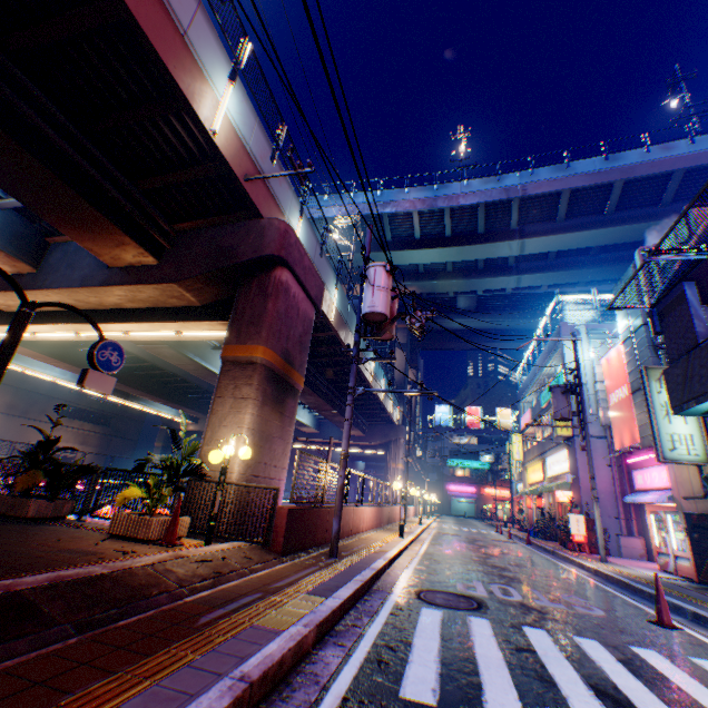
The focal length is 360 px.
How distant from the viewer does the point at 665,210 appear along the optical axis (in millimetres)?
27155

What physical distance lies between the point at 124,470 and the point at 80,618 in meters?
6.41

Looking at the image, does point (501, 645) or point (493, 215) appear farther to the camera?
point (493, 215)

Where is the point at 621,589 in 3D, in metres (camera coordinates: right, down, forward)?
(7.28, 6.39, 9.66)

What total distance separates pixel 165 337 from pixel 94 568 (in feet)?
36.0

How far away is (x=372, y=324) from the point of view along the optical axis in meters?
11.0

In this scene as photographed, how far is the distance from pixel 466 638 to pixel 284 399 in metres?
7.91

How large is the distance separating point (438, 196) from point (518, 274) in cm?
1161

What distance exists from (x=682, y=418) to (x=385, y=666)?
13.8 m

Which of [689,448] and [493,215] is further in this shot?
[493,215]

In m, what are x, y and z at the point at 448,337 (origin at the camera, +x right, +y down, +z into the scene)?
(14.31, -2.47, 54.11)

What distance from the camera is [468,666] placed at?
3.99 meters

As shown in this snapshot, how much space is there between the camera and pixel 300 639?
12.0 ft

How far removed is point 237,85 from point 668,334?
1357cm

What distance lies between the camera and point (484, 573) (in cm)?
979

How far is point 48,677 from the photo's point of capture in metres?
2.55

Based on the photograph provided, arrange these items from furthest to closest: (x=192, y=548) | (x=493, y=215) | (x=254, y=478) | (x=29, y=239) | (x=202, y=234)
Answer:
(x=493, y=215), (x=29, y=239), (x=202, y=234), (x=254, y=478), (x=192, y=548)

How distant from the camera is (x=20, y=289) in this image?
183 inches

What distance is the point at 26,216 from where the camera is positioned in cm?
1272

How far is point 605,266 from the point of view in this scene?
3252cm

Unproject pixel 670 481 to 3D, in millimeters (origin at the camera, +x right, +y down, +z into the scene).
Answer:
(12511, 5030, 14032)

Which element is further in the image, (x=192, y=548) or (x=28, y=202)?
(x=28, y=202)

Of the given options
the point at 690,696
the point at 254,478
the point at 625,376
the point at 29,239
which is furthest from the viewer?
the point at 625,376
